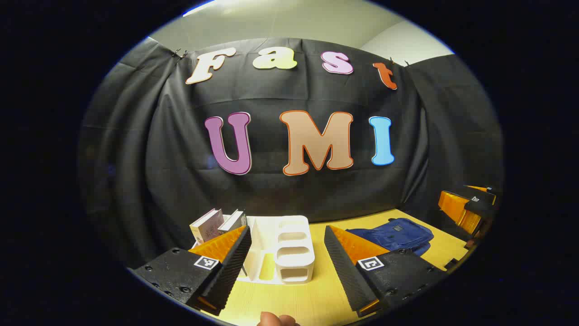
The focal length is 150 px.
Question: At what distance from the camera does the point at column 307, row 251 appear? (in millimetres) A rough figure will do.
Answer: 334 millimeters

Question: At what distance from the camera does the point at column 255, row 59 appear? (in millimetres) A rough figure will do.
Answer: 606 millimeters

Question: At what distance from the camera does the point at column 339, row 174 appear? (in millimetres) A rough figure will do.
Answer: 687 millimeters

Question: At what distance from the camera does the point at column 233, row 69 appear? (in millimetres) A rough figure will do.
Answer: 615 millimeters

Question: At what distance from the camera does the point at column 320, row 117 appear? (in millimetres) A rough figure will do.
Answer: 622 millimeters

